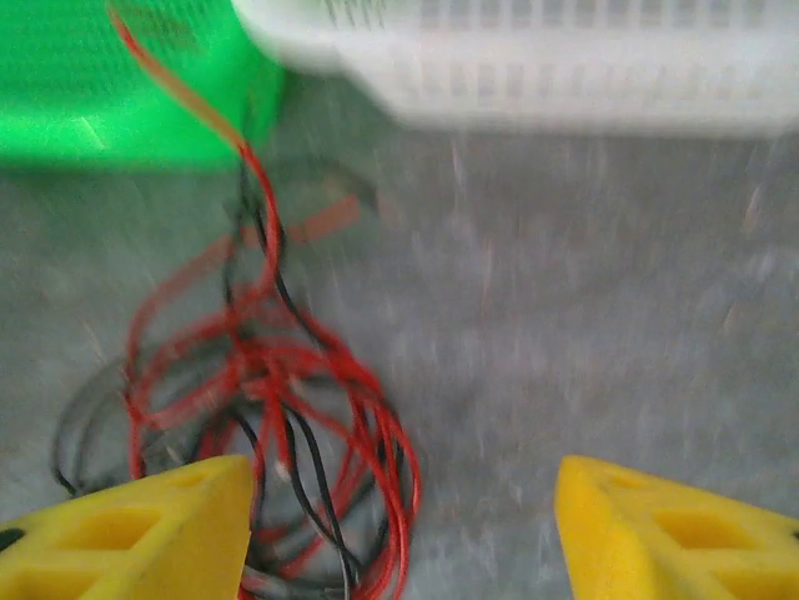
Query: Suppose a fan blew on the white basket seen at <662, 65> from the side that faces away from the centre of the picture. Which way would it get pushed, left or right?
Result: left
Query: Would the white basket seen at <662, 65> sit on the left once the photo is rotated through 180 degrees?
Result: yes
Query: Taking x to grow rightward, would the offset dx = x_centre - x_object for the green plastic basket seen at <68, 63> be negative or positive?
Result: positive
